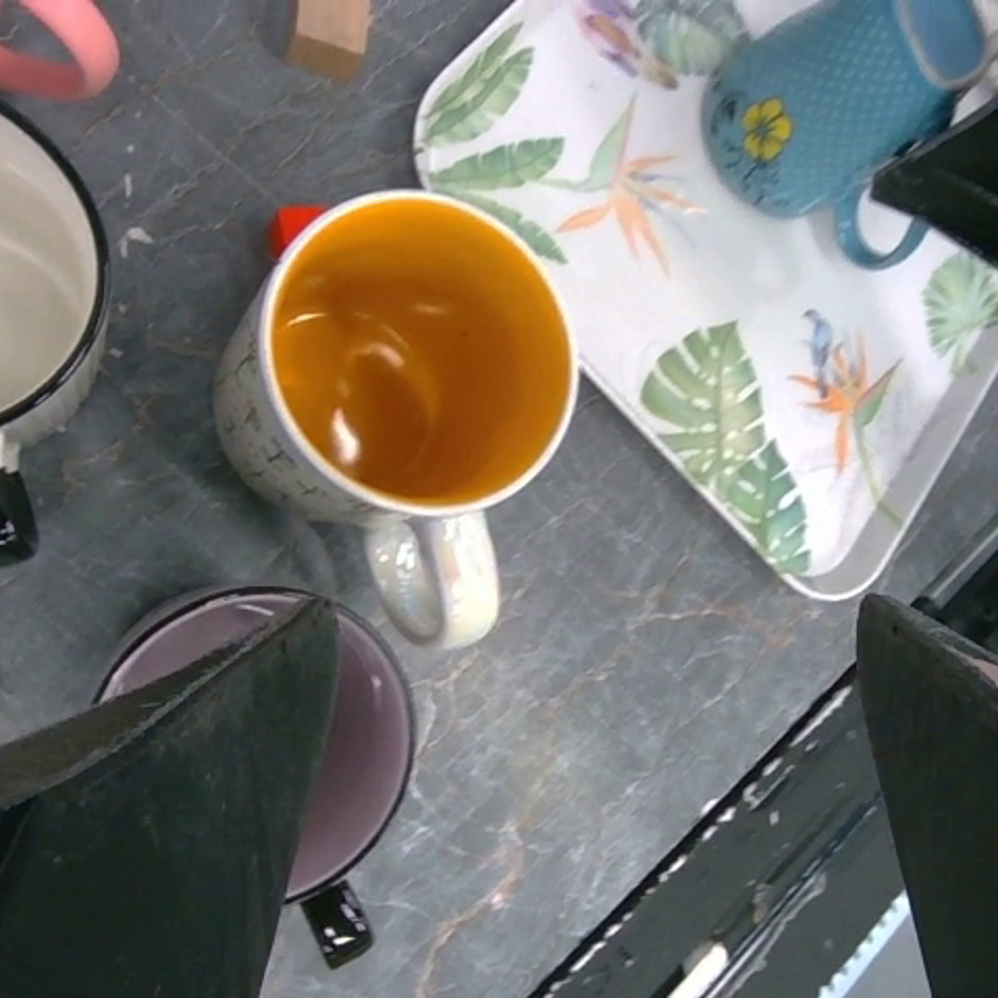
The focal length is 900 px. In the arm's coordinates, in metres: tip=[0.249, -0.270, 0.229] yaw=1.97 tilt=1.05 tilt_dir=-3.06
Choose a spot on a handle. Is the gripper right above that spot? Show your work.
Handle: at (433, 562)
Spot straight below the gripper: (319, 596)
Gap right in the picture ~ 0.010 m
Gap up in the picture ~ 0.011 m
Picture right, in the arm's axes = (cos(yaw), sin(yaw)) = (cos(1.97), sin(1.97)) = (-0.389, 0.921)
Picture up, in the arm's axes = (-sin(yaw), cos(yaw)) = (-0.921, -0.389)
Move = gap right * picture right + gap up * picture up = 0.010 * (-0.389, 0.921) + 0.011 * (-0.921, -0.389) = (-0.014, 0.005) m
Target = tip + move = (0.249, -0.270) + (-0.014, 0.005) = (0.235, -0.265) m
Length of the move = sqrt((-0.014)**2 + 0.005**2) = 0.015 m
Lined up (within 0.02 m)? 0.015 < 0.02, so yes
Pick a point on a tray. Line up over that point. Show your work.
Tray: at (556, 129)
Spot straight below the gripper: (319, 596)
Gap right in the picture ~ 0.092 m
Gap up in the picture ~ 0.200 m
Picture right, in the arm's axes = (cos(yaw), sin(yaw)) = (cos(1.97), sin(1.97)) = (-0.389, 0.921)
Picture up, in the arm's axes = (-sin(yaw), cos(yaw)) = (-0.921, -0.389)
Move = gap right * picture right + gap up * picture up = 0.092 * (-0.389, 0.921) + 0.200 * (-0.921, -0.389) = (-0.220, 0.007) m
Target = tip + move = (0.249, -0.270) + (-0.220, 0.007) = (0.029, -0.263) m
Length of the move = sqrt((-0.220)**2 + 0.007**2) = 0.220 m
Lined up before the move (within 0.02 m)? 0.220 >= 0.02, so no
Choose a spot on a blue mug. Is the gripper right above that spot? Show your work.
Blue mug: at (838, 88)
Spot straight below the gripper: (319, 596)
Gap right in the picture ~ 0.183 m
Gap up in the picture ~ 0.206 m
Picture right, in the arm's axes = (cos(yaw), sin(yaw)) = (cos(1.97), sin(1.97)) = (-0.389, 0.921)
Picture up, in the arm's axes = (-sin(yaw), cos(yaw)) = (-0.921, -0.389)
Move = gap right * picture right + gap up * picture up = 0.183 * (-0.389, 0.921) + 0.206 * (-0.921, -0.389) = (-0.261, 0.088) m
Target = tip + move = (0.249, -0.270) + (-0.261, 0.088) = (-0.012, -0.182) m
Length of the move = sqrt((-0.261)**2 + 0.088**2) = 0.275 m
Lined up (within 0.02 m)? 0.275 >= 0.02, so no
